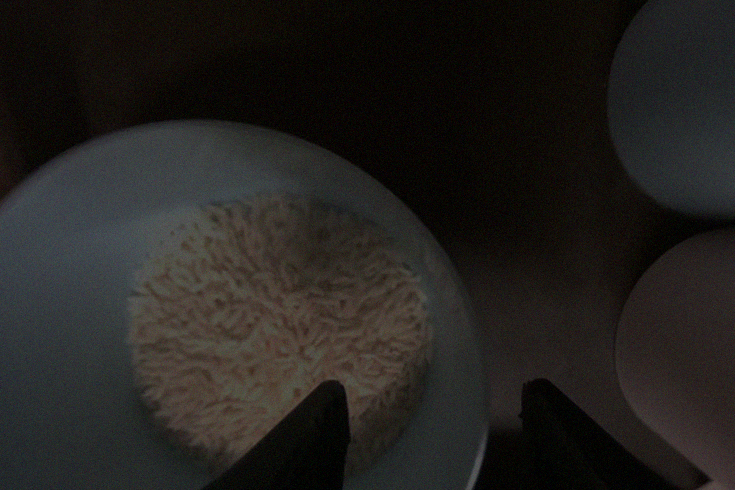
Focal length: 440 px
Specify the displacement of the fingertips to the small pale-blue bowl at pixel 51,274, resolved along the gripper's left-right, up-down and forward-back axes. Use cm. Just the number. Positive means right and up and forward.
-9.4, 1.8, 2.3
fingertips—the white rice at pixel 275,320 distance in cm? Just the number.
5.8
